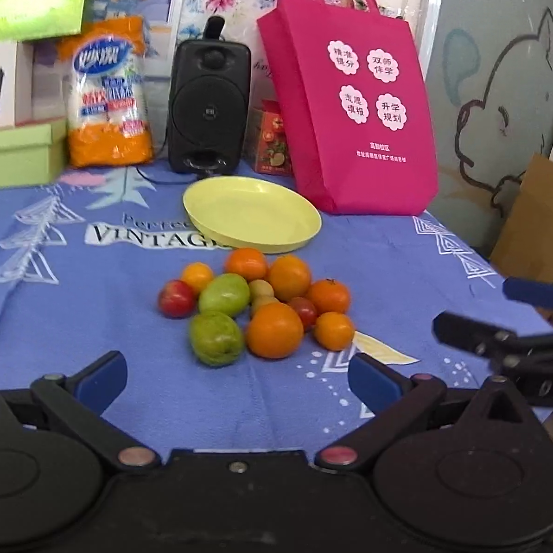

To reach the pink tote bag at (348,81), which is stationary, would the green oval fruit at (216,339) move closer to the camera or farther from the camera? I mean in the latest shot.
farther
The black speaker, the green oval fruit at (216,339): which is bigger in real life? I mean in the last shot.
black speaker
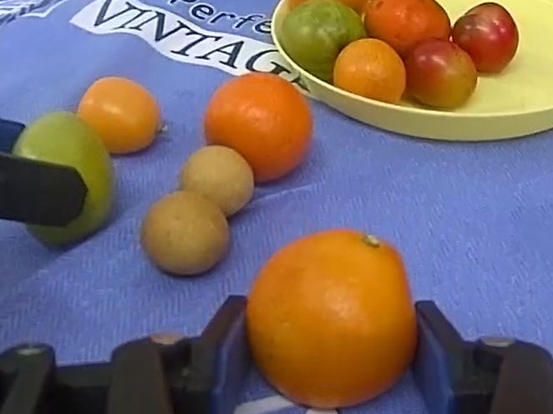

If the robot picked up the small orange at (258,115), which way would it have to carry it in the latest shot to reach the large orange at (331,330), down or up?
down
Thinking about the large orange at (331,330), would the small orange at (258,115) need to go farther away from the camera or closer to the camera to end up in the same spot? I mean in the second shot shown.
closer
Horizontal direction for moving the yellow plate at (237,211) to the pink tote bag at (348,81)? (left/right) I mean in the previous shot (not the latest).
right
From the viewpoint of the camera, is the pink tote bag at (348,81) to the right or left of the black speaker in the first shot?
right
